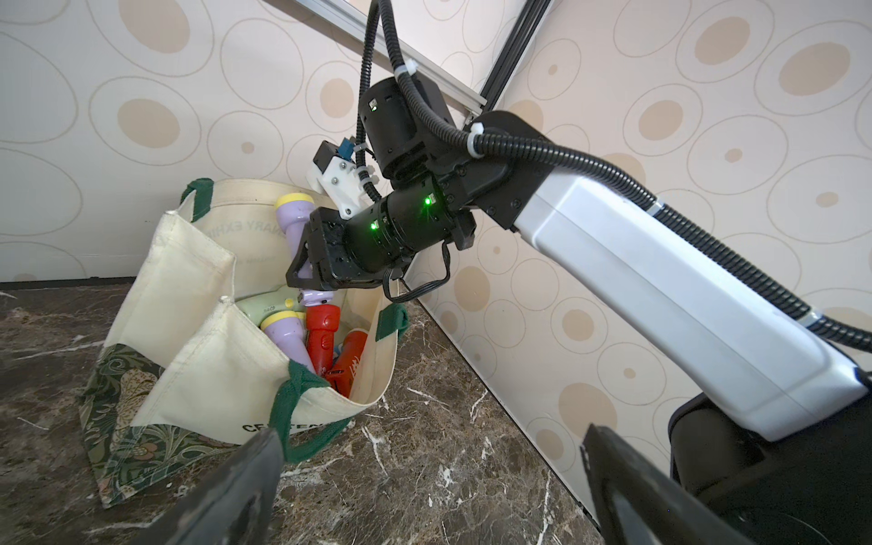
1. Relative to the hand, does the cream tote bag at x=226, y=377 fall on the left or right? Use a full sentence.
To center on the cream tote bag at x=226, y=377, the arm must translate left.
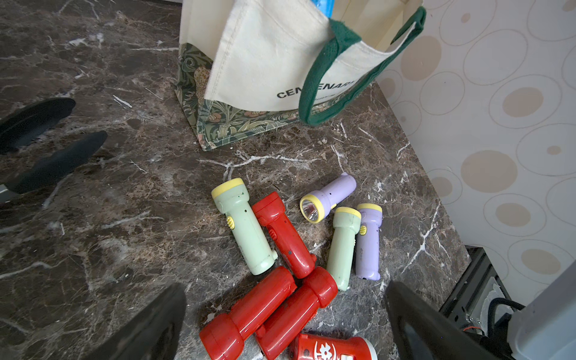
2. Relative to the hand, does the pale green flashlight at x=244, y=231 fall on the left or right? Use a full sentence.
To center on the pale green flashlight at x=244, y=231, the arm must translate left.
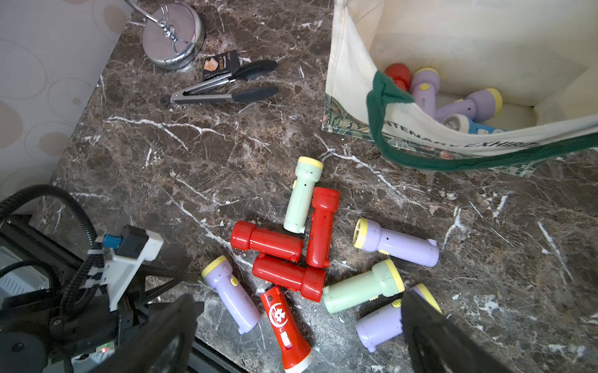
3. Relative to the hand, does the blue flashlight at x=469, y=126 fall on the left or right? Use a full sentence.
To center on the blue flashlight at x=469, y=126, the arm must translate right.
